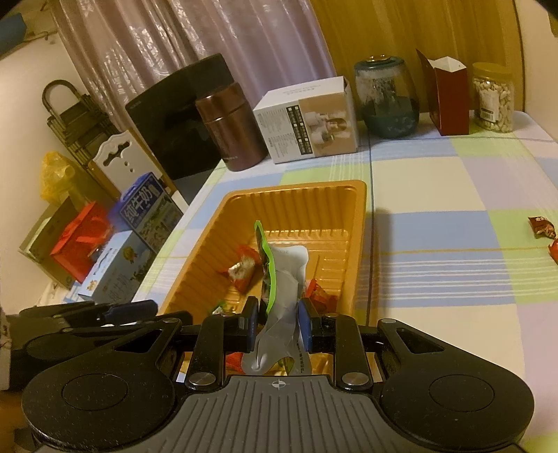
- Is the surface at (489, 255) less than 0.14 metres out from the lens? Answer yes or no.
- no
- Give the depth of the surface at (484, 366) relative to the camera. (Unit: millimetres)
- 50 millimetres
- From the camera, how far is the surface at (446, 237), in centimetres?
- 27.9 centimetres
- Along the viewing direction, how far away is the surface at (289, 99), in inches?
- 17.5 inches
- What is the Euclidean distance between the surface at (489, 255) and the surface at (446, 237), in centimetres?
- 6.3 centimetres
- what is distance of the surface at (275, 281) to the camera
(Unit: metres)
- 0.140 metres
